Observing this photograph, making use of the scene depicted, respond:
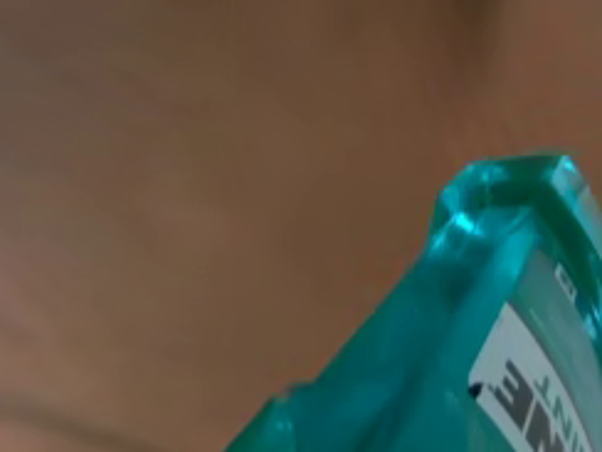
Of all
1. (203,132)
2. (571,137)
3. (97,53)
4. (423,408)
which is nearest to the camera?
(423,408)

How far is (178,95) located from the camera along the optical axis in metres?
0.347

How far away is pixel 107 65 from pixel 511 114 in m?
0.200

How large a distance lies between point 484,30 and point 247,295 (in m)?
0.173

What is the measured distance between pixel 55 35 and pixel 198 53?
2.02 inches

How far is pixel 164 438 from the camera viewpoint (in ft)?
1.299

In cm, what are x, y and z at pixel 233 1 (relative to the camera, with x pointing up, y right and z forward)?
(8.9, -2.5, 34.4)

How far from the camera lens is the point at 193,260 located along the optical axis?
0.374 meters

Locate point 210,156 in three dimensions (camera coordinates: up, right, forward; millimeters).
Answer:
(29, -35, 362)

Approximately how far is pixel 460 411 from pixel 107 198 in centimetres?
28.1

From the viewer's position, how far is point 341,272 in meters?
0.407

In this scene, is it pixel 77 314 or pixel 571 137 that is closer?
pixel 77 314

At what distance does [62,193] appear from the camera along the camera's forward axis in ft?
1.124

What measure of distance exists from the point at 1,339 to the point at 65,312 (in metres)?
0.025

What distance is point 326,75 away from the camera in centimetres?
37.1

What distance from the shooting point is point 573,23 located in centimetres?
41.7

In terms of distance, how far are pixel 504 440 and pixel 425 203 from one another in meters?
0.330

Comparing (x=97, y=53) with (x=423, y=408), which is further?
(x=97, y=53)

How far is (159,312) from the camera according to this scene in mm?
375

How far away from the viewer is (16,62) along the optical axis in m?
0.322

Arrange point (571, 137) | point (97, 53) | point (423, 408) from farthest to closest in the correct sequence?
1. point (571, 137)
2. point (97, 53)
3. point (423, 408)

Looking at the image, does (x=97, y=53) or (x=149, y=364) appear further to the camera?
(x=149, y=364)

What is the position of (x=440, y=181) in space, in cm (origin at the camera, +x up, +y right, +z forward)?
(2.3, 7.2, 41.3)
